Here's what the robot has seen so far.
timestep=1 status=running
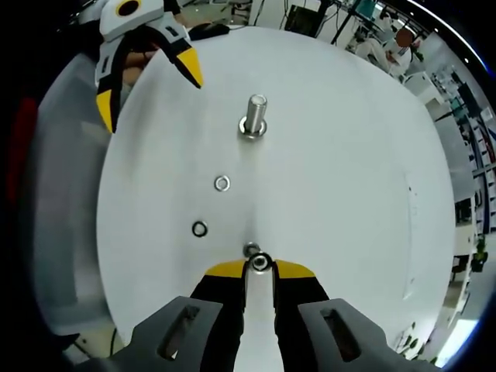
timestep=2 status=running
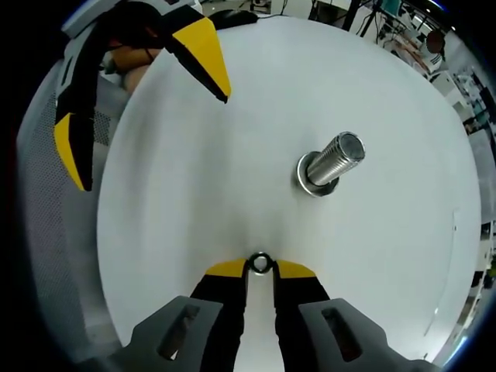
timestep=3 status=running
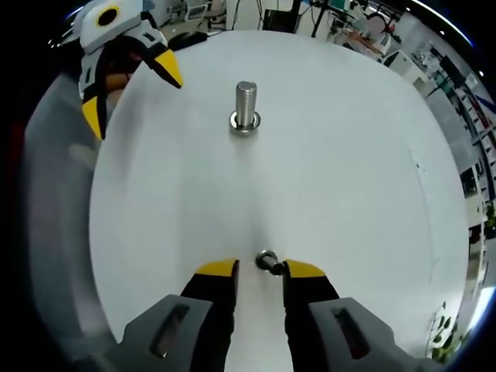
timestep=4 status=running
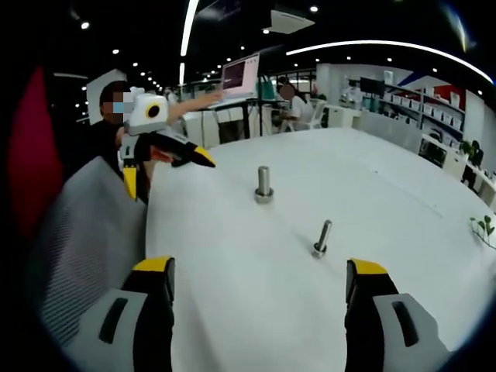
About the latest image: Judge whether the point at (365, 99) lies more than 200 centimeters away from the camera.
Yes
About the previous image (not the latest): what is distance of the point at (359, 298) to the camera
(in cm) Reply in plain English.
14.1 centimeters, roughly.
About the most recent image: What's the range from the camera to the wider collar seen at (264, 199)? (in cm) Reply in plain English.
Maybe 30.1 centimeters.
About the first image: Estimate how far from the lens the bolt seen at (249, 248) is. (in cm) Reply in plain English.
Maybe 18.3 centimeters.
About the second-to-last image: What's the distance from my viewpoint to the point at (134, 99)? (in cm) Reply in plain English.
The point at (134, 99) sits about 20.4 centimeters away.
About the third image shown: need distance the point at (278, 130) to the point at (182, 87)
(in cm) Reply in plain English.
That's roughly 17.4 centimeters.
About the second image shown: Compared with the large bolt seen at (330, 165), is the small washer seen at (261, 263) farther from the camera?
Yes
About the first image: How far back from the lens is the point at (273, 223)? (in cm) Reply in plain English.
The point at (273, 223) sits about 19.3 centimeters away.
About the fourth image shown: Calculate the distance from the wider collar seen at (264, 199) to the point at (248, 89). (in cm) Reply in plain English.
They're about 62.0 centimeters apart.
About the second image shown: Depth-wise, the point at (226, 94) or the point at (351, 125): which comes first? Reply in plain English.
The point at (226, 94) is closer to the camera.
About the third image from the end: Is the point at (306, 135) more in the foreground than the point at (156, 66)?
Yes
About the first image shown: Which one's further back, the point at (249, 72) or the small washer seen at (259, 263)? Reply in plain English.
Farther: the point at (249, 72)
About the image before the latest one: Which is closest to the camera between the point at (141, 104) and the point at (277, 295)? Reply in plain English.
The point at (277, 295), by the look of it.
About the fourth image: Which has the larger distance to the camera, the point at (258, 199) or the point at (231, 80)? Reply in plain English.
The point at (231, 80) sits farther back.
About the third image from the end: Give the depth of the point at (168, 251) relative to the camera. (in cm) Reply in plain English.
The camera is 12.5 centimeters from the point at (168, 251).
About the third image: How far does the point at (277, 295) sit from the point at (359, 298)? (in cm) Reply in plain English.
About 11.2 centimeters apart.
